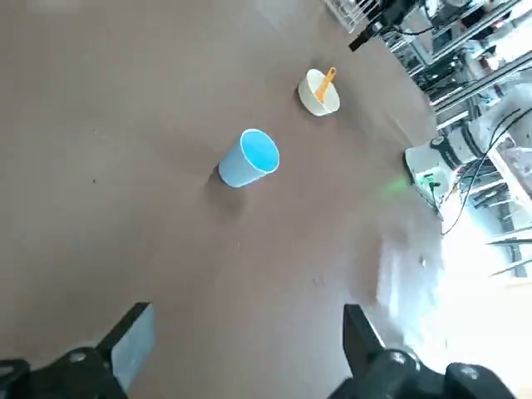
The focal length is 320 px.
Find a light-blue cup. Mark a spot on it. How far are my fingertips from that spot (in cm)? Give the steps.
Where the fingertips would meet: at (250, 308), depth ≈ 15.6 cm
Light-blue cup: at (252, 166), depth ≈ 48.2 cm
Ahead = object depth - fingertip depth = 48.2 - 15.6 = 32.6 cm
Right of the fingertips ≈ -1.4 cm
Down from the fingertips ≈ -10.6 cm
Distance = √(ahead² + right² + down²) = √(32.6² + (-1.4)² + (-10.6)²) = 34.3 cm
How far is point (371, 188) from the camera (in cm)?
87.0
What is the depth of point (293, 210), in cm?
63.1
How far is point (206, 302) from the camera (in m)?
0.441
